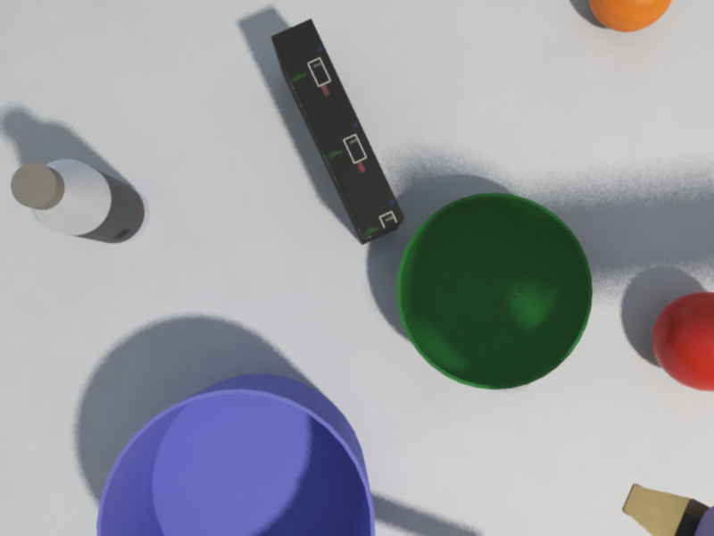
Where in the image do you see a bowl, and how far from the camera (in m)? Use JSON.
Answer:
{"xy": [494, 290], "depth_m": 0.583}

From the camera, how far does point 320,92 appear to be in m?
0.504

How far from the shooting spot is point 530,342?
56.8 centimetres

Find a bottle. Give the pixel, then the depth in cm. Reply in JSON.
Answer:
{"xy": [81, 201], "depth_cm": 45.9}

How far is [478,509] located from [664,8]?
18.30 inches

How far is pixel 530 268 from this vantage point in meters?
0.580

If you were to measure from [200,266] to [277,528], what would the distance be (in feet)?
0.798

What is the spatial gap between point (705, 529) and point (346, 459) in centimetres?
31.3

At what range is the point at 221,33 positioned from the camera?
59.4 cm

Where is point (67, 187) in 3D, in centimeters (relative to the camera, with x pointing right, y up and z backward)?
(-20.1, 5.6, -44.6)

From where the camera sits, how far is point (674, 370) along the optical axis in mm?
536

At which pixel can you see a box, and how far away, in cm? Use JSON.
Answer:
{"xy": [336, 131], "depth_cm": 50.3}

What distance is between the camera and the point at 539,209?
538 mm

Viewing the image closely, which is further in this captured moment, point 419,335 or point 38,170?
point 419,335

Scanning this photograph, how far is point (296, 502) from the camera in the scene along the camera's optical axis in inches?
22.58

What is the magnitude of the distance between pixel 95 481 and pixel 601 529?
45.5cm

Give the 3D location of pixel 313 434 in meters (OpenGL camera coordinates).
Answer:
(-0.039, -0.149, -0.576)

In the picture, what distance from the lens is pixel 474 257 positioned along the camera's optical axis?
584 mm

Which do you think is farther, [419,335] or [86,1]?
[86,1]

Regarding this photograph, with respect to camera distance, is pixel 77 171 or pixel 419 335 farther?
pixel 419 335
